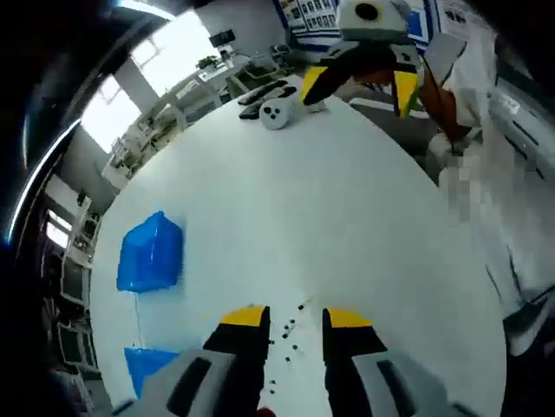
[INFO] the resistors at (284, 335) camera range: 0.17 metres
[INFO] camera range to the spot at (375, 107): 0.44 metres
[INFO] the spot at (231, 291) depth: 0.22 metres
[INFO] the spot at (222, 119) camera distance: 0.47 metres
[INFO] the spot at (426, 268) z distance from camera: 0.16 metres
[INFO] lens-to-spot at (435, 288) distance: 0.14 metres
